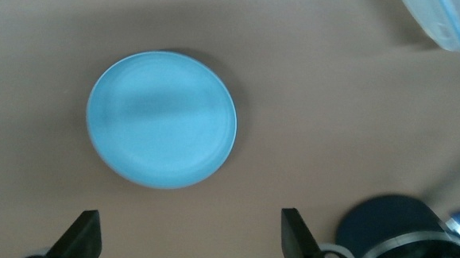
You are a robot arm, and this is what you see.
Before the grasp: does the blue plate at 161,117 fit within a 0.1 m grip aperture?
no
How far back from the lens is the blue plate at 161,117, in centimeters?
42.6
